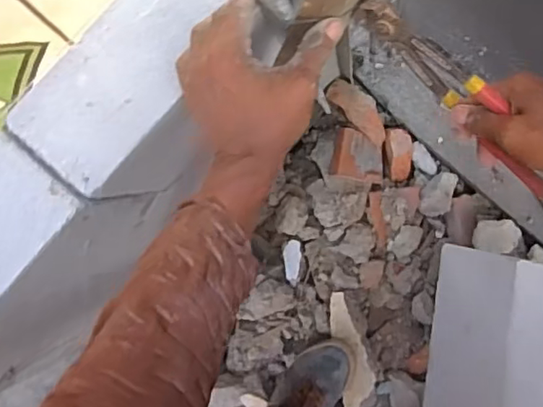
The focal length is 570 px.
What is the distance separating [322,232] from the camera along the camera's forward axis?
1.237m

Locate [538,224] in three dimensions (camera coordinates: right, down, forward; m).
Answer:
(0.550, 0.042, 1.121)

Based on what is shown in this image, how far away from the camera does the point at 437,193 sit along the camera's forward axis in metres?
1.193

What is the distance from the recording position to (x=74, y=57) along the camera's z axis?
0.502 meters

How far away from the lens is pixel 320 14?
0.410 metres

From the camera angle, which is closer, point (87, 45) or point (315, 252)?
point (87, 45)

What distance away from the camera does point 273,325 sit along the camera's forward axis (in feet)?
4.135

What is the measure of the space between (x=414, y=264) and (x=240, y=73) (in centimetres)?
90.5

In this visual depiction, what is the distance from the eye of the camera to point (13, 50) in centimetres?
67.8

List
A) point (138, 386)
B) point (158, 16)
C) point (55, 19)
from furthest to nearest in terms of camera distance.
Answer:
point (55, 19), point (158, 16), point (138, 386)

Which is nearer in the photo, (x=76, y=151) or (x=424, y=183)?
(x=76, y=151)

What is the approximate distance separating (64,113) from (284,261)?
78.9cm

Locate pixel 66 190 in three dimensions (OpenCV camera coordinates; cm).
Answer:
(-16.7, -1.6, 51.4)

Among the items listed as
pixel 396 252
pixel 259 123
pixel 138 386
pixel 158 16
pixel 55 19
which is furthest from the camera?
pixel 396 252

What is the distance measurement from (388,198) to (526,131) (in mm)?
826

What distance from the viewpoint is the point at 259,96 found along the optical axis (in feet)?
1.292

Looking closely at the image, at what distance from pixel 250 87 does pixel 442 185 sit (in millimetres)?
882

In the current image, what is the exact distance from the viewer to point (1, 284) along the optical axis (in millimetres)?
528

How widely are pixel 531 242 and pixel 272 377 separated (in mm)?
609

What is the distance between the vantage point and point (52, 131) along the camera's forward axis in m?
0.513

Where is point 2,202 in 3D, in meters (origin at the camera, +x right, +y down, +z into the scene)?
(-0.218, -0.006, 0.521)

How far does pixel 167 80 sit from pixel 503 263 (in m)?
0.676

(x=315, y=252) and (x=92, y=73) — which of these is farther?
(x=315, y=252)
